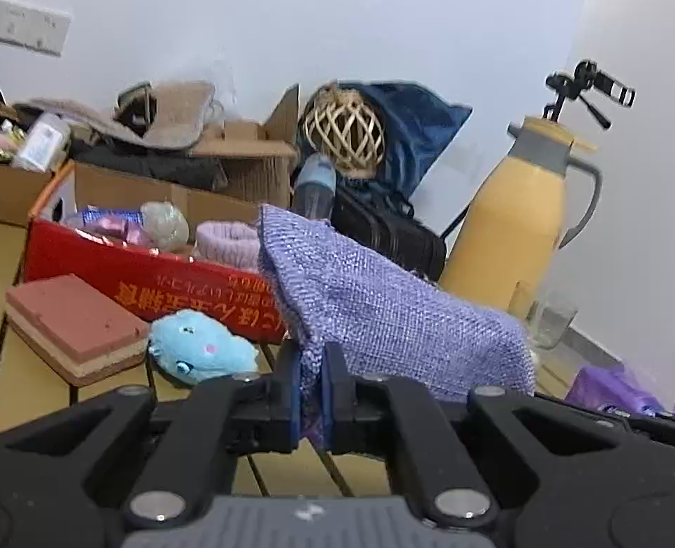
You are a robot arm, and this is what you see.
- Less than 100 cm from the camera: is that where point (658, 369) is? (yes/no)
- no
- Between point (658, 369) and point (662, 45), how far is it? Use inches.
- 60 in
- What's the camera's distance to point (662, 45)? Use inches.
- 78 in
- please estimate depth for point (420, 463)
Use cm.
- 7 cm
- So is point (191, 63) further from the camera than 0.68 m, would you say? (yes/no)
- yes
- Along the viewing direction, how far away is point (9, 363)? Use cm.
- 31 cm
